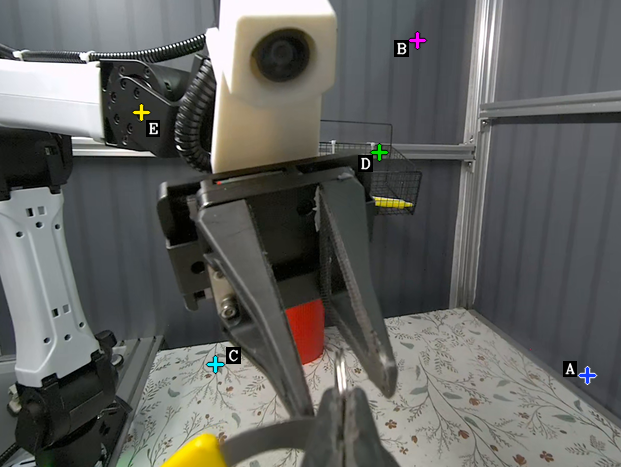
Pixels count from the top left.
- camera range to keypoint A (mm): 587
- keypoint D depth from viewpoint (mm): 759
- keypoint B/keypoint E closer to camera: keypoint E
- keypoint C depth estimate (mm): 684
